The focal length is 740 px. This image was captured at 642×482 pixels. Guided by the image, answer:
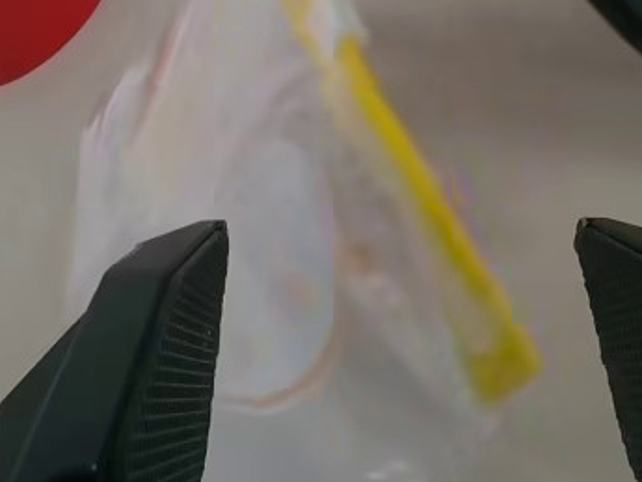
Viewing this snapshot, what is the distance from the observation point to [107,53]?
0.378 m

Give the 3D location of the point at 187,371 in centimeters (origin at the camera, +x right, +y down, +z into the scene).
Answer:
(-1.4, 1.4, 7.9)

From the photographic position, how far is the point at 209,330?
0.295 ft

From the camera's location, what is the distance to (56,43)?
401mm

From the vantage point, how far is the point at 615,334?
94 millimetres

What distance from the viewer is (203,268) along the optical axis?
9.0cm

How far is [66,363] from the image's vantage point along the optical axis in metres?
0.069

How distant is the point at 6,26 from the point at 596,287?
0.370m

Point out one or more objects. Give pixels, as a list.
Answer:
- yellow seal strip [419, 187]
- clear plastic bag [298, 270]

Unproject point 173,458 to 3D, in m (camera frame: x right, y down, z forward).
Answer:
(-0.014, 0.021, 0.074)

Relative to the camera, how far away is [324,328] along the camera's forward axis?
0.632 ft

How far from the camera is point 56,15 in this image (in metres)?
0.397
